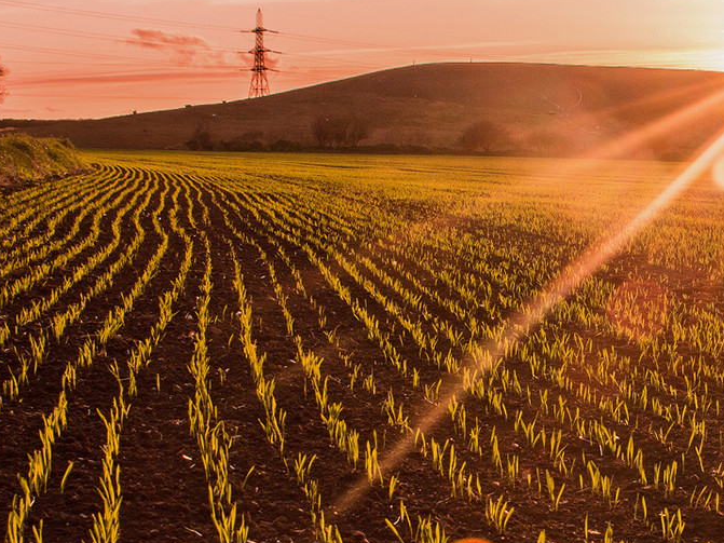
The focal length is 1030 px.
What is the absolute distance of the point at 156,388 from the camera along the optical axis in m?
8.09

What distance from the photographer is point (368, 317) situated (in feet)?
36.3

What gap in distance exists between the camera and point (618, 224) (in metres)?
25.1

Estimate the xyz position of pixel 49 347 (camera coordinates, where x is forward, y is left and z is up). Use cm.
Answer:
(942, 257, -68)

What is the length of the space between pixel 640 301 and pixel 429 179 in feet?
118

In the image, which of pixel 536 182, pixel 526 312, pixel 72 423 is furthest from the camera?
pixel 536 182

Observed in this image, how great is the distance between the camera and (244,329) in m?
10.6

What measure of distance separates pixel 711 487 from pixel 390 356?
4.12 metres

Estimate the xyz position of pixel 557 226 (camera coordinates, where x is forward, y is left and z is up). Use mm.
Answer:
(23944, -4605, 1077)

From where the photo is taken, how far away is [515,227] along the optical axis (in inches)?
923

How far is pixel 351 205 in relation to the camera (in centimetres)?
3024

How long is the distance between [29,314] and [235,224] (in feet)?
44.8

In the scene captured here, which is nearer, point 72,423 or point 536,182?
point 72,423

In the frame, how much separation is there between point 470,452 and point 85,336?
4.75 m

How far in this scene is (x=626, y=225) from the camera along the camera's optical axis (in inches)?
969

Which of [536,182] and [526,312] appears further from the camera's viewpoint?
[536,182]

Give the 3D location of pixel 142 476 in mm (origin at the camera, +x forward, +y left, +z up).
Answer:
(5930, 1171, -1146)

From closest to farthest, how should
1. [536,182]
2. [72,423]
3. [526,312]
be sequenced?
[72,423]
[526,312]
[536,182]

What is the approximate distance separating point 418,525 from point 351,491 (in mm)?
693

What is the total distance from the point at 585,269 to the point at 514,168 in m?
49.1

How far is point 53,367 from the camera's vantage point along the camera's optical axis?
340 inches

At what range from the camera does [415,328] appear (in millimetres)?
10231
